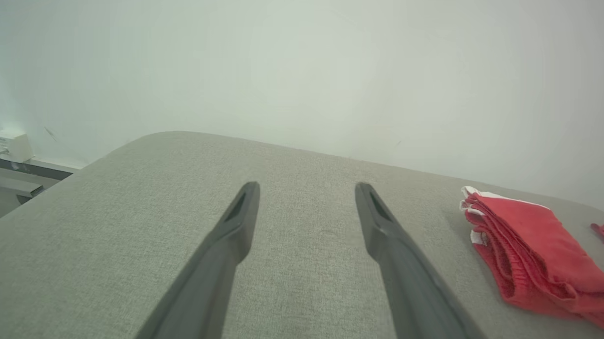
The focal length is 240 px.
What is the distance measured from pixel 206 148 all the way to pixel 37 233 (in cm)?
24.8

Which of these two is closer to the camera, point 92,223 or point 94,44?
point 92,223

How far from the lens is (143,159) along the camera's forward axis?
0.37 metres

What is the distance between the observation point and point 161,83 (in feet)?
2.03

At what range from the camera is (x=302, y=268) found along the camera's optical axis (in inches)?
8.95

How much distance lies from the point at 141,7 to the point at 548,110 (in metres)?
1.04

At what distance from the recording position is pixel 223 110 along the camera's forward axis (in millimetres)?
645

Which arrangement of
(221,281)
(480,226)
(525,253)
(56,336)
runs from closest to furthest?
(221,281) < (56,336) < (525,253) < (480,226)

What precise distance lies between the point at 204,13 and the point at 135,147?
1.171 ft

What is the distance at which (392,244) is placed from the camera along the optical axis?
0.07m

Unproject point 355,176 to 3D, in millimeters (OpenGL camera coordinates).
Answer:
(90, -11, -404)

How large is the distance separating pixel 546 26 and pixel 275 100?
2.132 ft

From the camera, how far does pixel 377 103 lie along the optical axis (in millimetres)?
619

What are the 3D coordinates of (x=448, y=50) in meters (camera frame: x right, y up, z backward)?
(0.342, 0.277, -0.559)

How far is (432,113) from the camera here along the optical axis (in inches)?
24.47

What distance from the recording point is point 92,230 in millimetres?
232

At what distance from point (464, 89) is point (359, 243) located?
0.55m

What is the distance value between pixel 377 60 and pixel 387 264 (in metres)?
0.60

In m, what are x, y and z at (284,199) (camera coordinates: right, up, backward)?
(-0.023, -0.039, -0.313)

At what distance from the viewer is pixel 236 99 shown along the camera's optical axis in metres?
0.63

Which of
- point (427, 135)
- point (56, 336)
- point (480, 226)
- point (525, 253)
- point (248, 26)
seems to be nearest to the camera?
point (56, 336)

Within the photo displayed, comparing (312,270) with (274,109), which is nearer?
(312,270)

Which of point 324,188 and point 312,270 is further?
point 324,188
